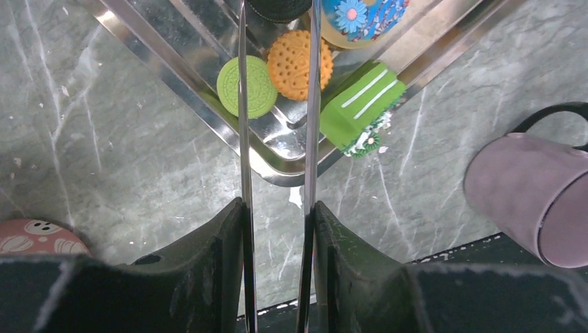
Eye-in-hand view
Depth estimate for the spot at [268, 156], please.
Close to 24.4 centimeters.
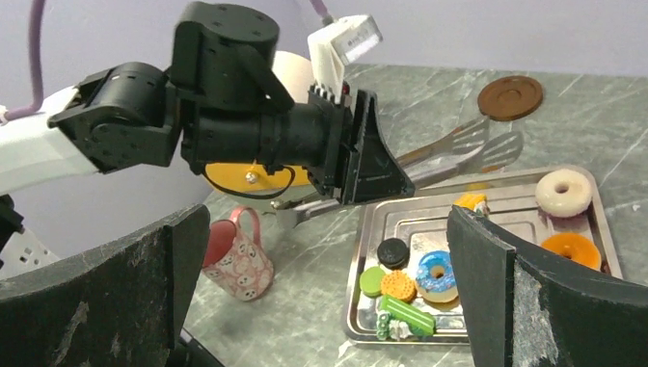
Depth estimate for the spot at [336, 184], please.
Close to 36.9 centimeters.
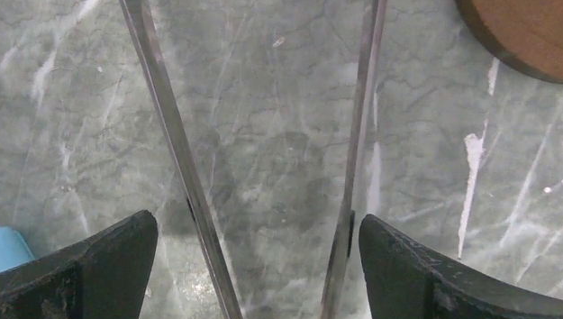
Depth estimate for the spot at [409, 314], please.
Close to 9.4 centimeters.
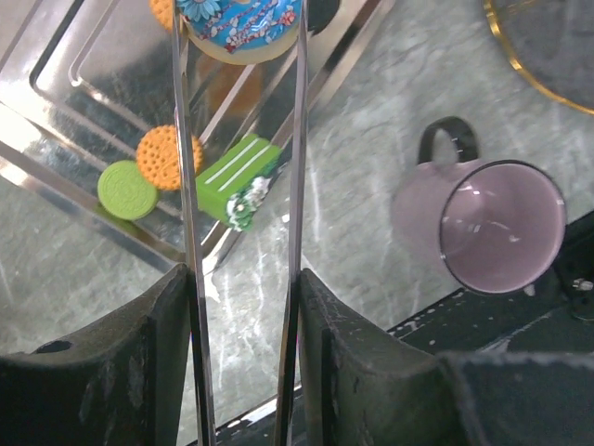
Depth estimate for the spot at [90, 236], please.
Close to 30.6 centimeters.
